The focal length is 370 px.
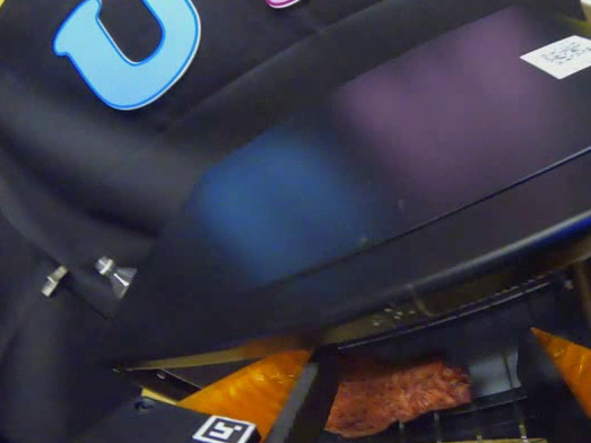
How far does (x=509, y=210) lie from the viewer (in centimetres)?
7.1

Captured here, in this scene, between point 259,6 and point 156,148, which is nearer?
point 259,6

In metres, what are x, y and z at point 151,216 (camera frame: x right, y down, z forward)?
(-0.349, -0.006, 0.843)

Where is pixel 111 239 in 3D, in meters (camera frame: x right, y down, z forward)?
(-0.475, 0.059, 0.854)

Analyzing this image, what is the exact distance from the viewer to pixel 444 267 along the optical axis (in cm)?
7.3

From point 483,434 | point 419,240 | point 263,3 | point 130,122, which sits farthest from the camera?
point 130,122

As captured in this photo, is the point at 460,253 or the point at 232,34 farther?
the point at 232,34

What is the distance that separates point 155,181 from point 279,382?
2.470 feet

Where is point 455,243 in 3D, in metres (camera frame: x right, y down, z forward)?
(0.035, 0.006, 0.076)

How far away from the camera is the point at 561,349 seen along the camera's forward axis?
3.86 inches

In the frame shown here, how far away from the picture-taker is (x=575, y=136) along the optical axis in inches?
2.79

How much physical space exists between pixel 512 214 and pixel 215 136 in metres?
0.69

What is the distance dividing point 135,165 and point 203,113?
22.4 cm

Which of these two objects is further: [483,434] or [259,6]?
[259,6]

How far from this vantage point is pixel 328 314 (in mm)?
88

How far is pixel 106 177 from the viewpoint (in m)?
0.79

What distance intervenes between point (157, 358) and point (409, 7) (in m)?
0.61

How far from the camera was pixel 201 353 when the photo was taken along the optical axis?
0.12m

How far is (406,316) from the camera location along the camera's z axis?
8.1 centimetres

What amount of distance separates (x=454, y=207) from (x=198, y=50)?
26.07 inches

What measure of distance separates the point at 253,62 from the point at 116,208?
20.29 inches

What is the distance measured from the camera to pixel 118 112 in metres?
0.70

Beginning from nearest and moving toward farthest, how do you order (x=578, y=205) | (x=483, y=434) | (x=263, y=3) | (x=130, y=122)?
(x=578, y=205)
(x=483, y=434)
(x=263, y=3)
(x=130, y=122)
